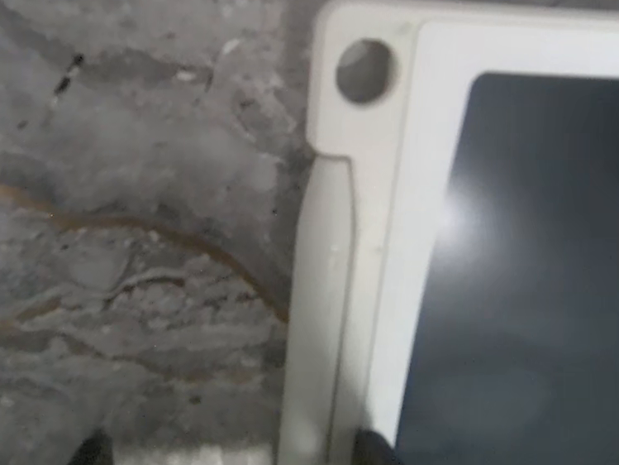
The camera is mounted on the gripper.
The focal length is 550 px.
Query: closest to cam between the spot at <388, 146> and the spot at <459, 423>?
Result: Between the spot at <388, 146> and the spot at <459, 423>, the one that comes first in depth is the spot at <388, 146>.
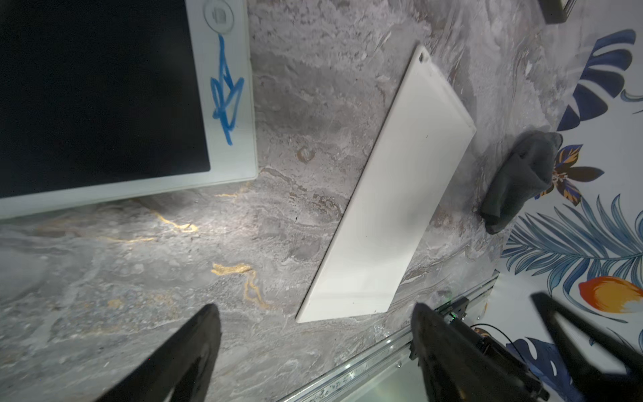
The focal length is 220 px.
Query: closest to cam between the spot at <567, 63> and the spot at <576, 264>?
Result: Between the spot at <567, 63> and the spot at <576, 264>, the one that comes first in depth is the spot at <567, 63>.
